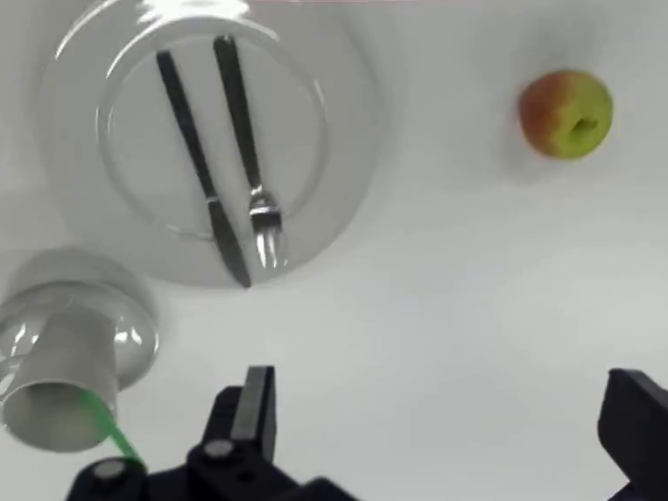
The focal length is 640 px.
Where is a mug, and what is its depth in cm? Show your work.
Pixel: (67, 364)
Edge pixels: (21, 440), (108, 319)
Apparent size = sqrt((108 - 21)^2 + (440 - 319)^2) = 149 px
Real size: about 12.2 cm
Distance = focal length * real size / apparent size = 640 * 12.2 / 149 = 52.4 cm
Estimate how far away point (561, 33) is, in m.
0.519
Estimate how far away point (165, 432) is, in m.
0.678
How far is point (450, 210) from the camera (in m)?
0.593
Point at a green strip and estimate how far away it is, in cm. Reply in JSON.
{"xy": [114, 434], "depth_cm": 50.0}
